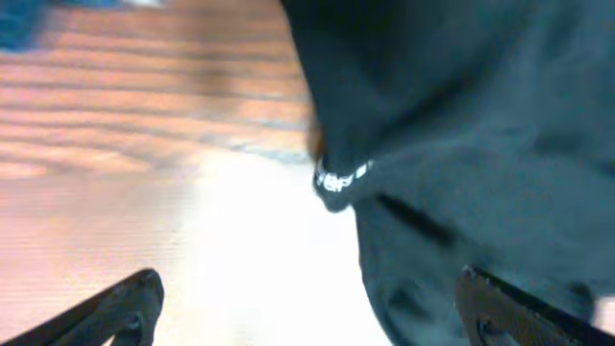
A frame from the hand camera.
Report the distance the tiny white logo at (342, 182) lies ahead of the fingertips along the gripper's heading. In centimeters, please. 10.0
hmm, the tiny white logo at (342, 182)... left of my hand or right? right
